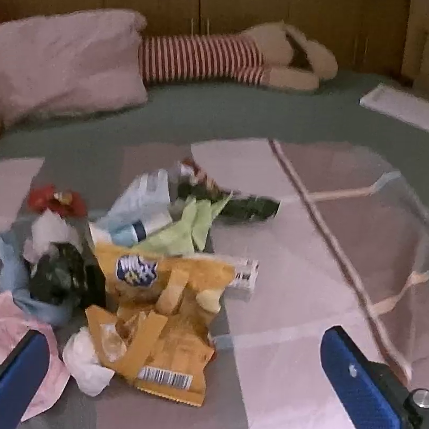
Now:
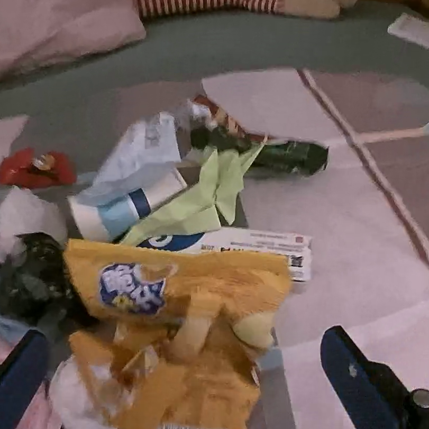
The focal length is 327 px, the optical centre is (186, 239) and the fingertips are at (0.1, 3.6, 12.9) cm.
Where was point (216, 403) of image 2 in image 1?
[183, 354]
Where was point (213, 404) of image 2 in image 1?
[181, 355]
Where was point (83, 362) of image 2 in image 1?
[95, 323]
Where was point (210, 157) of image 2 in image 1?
[191, 203]
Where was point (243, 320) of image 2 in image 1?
[201, 292]
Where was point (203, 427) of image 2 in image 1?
[174, 370]
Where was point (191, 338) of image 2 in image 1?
[170, 297]
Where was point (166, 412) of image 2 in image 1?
[148, 359]
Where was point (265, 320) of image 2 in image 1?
[215, 294]
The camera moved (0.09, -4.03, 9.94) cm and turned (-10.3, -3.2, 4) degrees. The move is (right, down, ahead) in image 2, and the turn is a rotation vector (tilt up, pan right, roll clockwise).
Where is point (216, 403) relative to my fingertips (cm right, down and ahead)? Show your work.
Same point in image 1: (183, 354)
Lens distortion: too large to triangulate
Depth by eye ≈ 15.1 cm
Right of the camera ≈ 1.5 cm
Down from the camera ≈ 8.4 cm
Offset = (right, down, depth) - fingertips = (1.5, 8.4, 15.1) - (0.1, 3.6, 12.9) = (1.4, 4.8, 2.2) cm
Between the fingers? no
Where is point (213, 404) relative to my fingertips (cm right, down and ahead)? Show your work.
Same point in image 1: (181, 355)
Lens distortion: too large to triangulate
Depth by eye ≈ 15.1 cm
Right of the camera ≈ 1.4 cm
Down from the camera ≈ 8.5 cm
Offset = (right, down, depth) - fingertips = (1.4, 8.5, 15.1) - (0.1, 3.6, 12.9) = (1.3, 4.9, 2.2) cm
Between the fingers? no
